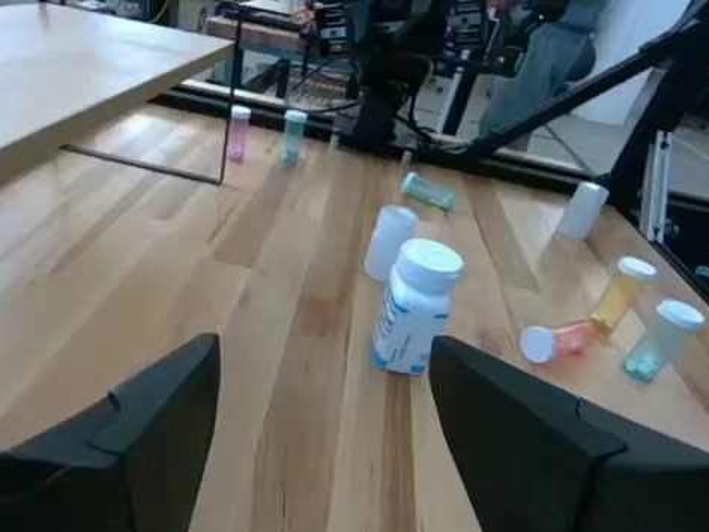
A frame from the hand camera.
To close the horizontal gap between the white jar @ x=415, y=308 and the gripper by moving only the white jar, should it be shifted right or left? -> left
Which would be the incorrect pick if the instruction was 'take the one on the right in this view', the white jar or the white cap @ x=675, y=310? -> the white jar
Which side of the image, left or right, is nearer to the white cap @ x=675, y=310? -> right
